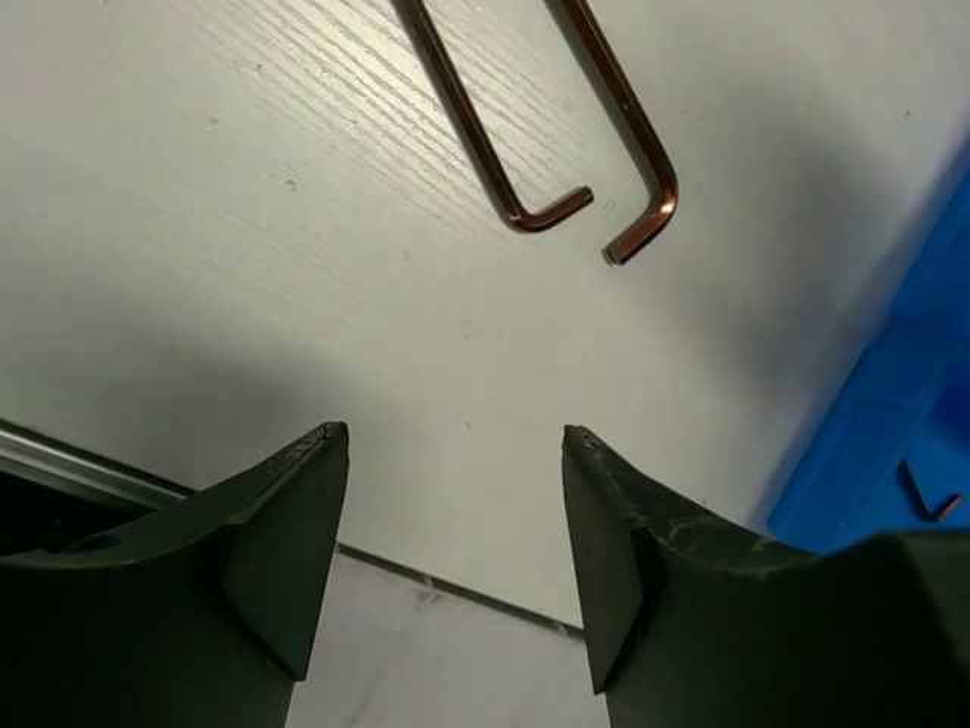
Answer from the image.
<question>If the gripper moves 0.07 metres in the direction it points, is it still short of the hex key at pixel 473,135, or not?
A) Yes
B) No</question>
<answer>A</answer>
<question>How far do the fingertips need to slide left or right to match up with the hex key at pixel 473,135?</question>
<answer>right 0.004 metres</answer>
